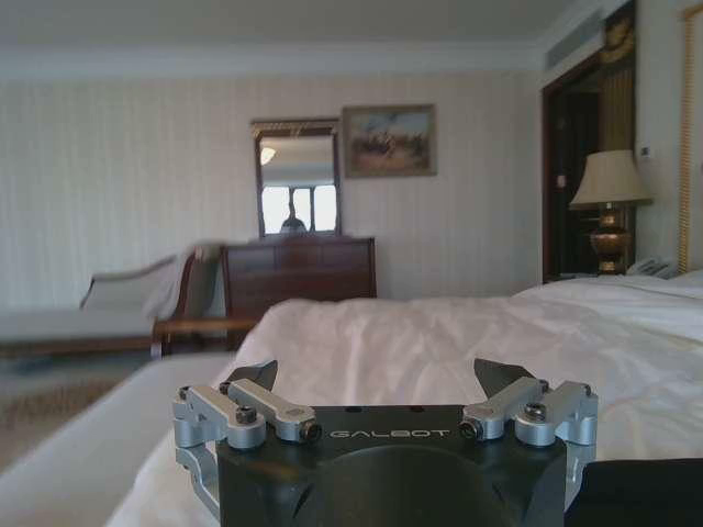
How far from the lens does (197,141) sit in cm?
365.4

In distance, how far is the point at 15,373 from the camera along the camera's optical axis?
10.130ft

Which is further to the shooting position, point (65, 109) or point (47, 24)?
point (65, 109)

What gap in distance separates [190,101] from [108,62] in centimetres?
71.9

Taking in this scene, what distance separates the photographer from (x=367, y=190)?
3783mm

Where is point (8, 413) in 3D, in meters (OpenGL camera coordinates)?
(-1.905, -0.795, -2.369)

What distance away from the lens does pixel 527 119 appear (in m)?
3.826

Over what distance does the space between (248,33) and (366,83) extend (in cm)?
102.3

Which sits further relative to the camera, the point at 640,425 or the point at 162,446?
the point at 640,425

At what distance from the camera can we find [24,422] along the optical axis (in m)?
2.248

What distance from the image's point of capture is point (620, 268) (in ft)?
8.393

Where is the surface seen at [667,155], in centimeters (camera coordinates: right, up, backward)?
(177.2, 64.5, -242.6)

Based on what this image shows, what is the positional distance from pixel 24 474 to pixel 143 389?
475 millimetres

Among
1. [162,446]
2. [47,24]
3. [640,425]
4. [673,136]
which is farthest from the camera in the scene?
[47,24]

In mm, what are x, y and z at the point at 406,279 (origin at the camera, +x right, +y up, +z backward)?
(475, -90, -3860)

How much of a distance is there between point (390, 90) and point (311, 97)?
68.3 centimetres

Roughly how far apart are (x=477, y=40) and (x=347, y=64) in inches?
43.98

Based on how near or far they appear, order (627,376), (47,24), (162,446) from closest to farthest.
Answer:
(162,446) < (627,376) < (47,24)

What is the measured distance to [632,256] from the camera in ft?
8.979

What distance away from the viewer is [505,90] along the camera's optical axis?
12.448 feet

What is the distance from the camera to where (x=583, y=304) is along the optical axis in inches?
57.57

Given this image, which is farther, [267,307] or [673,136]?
[267,307]

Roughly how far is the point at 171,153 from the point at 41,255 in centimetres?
140.5
